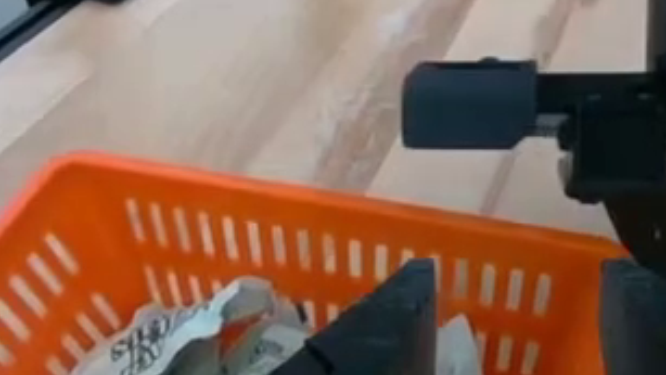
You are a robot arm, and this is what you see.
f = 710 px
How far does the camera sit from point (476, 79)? I'd say 6.5 in.
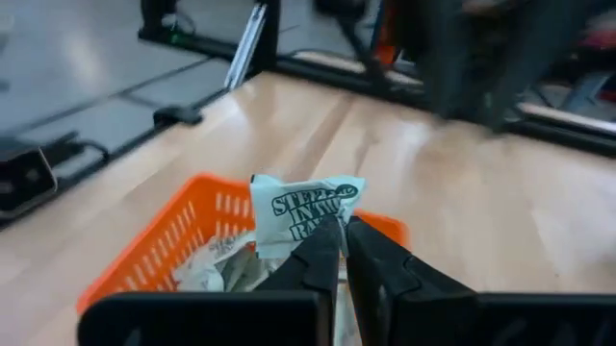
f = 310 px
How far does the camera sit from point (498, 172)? I'd say 15.4 in.
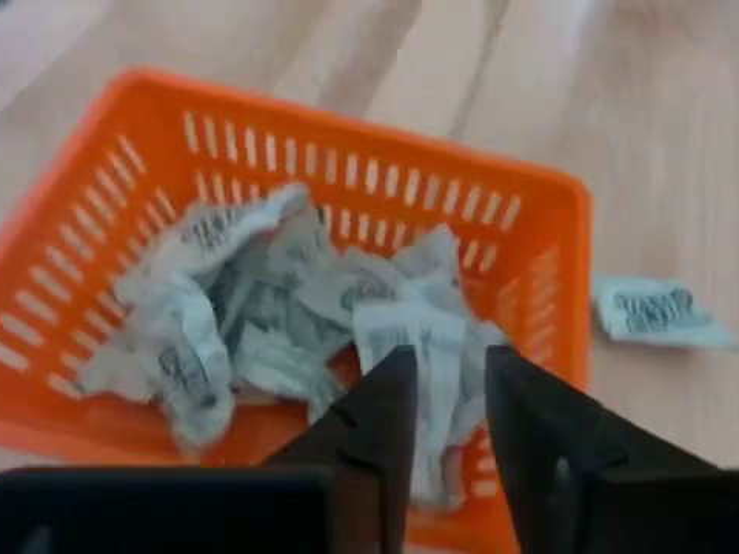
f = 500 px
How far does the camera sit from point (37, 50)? I'd say 9.5 in.
